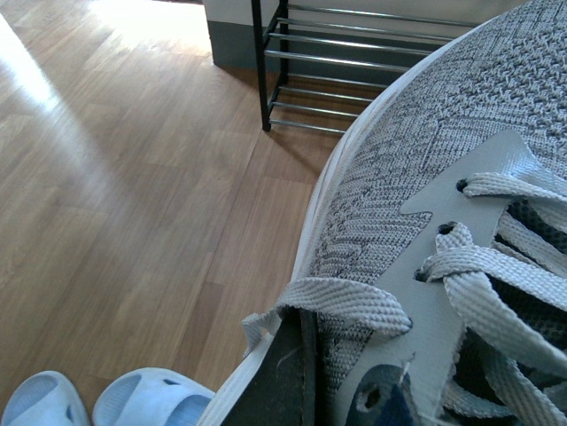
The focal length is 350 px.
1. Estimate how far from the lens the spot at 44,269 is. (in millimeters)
610 mm
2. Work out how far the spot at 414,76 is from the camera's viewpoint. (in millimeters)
134 mm
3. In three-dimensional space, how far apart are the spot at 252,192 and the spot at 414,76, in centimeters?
58.0 cm
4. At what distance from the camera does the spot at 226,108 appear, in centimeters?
85.9 cm
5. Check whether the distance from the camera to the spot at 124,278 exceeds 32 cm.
Yes
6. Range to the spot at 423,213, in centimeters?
8.2 cm
